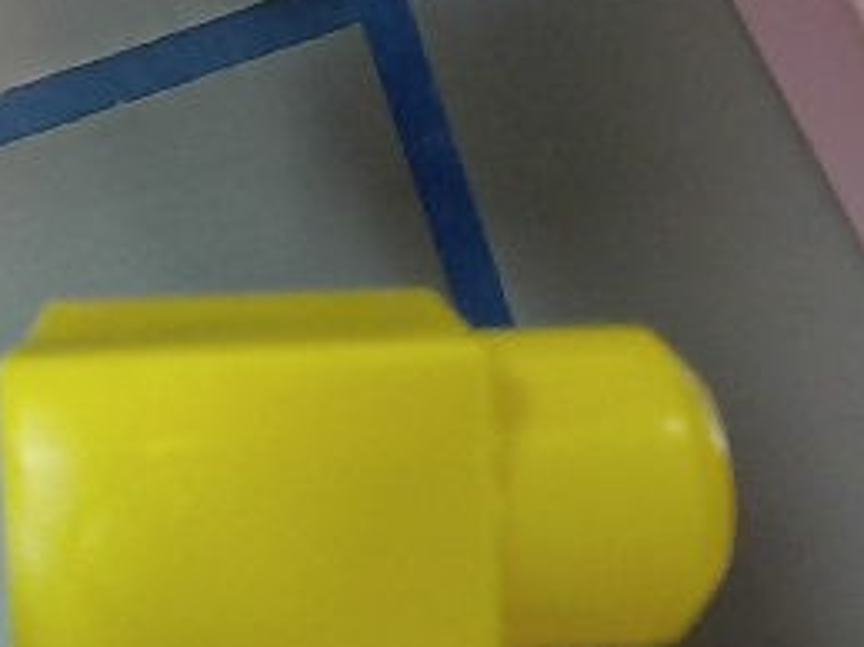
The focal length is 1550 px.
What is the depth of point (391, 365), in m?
0.119
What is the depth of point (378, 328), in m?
0.127
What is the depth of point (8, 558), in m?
0.122
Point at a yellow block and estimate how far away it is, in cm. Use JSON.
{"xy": [295, 515], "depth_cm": 12.0}
